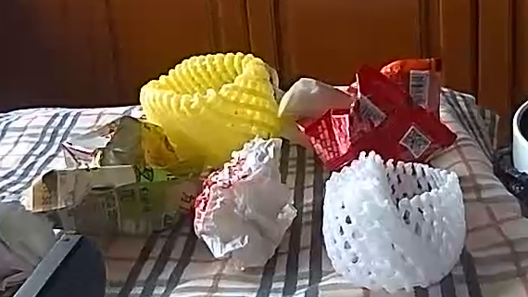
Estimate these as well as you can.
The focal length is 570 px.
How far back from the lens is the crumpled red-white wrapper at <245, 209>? I'd estimate 29.1 cm.
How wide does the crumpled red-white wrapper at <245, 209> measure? Around 5.3 cm, I'd say.
